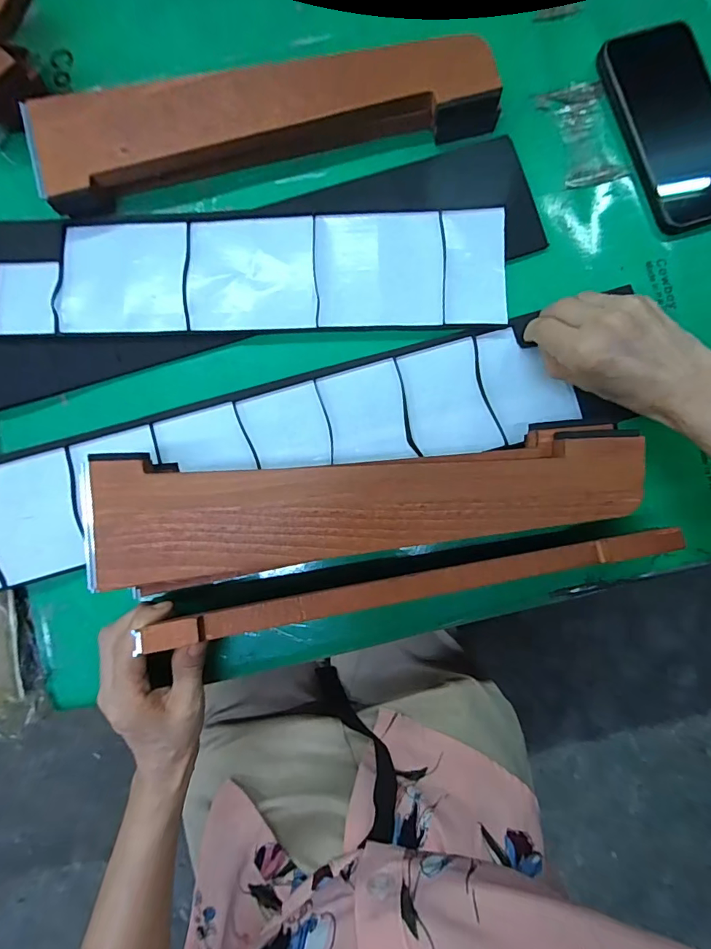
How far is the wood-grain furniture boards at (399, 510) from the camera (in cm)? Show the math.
Endpoints: (87, 527), (641, 496)
True span ≈ 34.8 cm
Span in pixels = sqrt((641 - 87)^2 + (527 - 496)^2) = 555 px
Focal length ≈ 450 px
Distance = focal length * true span / span in pixels = 450 * 34.8 / 555 = 28.2 cm
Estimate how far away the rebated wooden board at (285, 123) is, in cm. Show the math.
Endpoints: (30, 160), (503, 89)
True span ≈ 36.6 cm
Span in pixels = sqrt((503 - 30)^2 + (160 - 89)^2) = 478 px
Distance = focal length * true span / span in pixels = 450 * 36.6 / 478 = 34.5 cm
